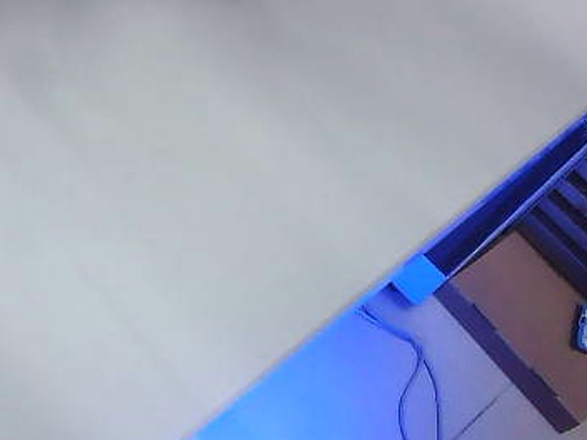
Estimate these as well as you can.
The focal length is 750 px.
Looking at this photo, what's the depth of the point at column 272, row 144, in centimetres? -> 30.4 cm
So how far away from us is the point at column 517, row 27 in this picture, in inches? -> 15.0 in
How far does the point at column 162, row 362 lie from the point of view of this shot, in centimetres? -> 24.4 cm
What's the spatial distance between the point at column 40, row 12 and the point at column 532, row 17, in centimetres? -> 23.5 cm
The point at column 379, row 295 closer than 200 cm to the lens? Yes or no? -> yes
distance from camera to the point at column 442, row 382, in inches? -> 44.3 in
